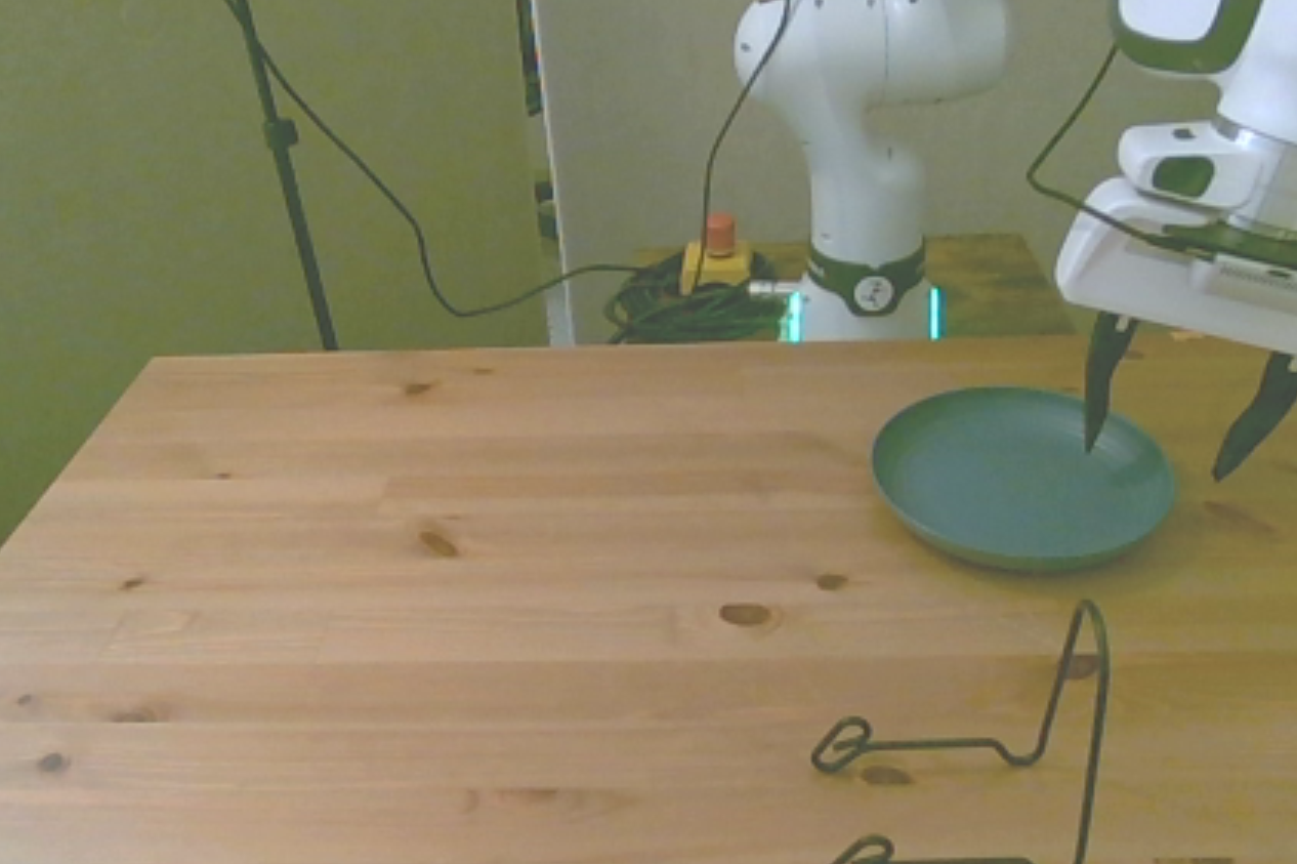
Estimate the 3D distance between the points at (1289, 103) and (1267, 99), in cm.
1.1
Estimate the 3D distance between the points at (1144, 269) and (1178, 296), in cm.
2.7
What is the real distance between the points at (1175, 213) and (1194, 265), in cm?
4.0
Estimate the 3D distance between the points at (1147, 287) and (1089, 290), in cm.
3.3
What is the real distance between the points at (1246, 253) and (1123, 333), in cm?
8.2
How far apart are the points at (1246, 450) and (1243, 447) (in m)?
0.003
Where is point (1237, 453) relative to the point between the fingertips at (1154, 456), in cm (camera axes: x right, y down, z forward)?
4.4, -0.2, -2.3
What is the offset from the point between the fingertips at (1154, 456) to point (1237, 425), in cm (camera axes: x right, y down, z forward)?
4.4, -2.0, -2.3
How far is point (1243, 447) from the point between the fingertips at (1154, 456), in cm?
5.3
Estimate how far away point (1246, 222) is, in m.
0.678
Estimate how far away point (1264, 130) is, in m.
0.659
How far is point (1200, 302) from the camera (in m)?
0.713
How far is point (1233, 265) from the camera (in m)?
0.702
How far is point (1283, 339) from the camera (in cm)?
71.4
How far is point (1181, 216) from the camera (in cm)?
68.2
